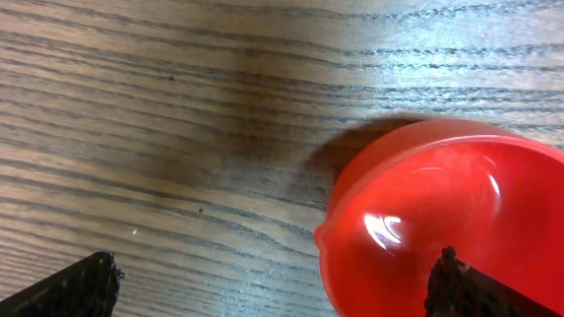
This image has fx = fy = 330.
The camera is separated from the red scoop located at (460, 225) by 10 cm.
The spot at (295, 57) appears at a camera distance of 10 cm.
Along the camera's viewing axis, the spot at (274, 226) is 11 cm out.
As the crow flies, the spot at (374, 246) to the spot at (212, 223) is 6 cm.
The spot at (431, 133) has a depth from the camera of 8 cm.
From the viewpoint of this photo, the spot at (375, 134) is 10 cm away.
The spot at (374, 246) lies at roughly 11 cm from the camera.
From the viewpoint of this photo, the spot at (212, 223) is 12 cm away.
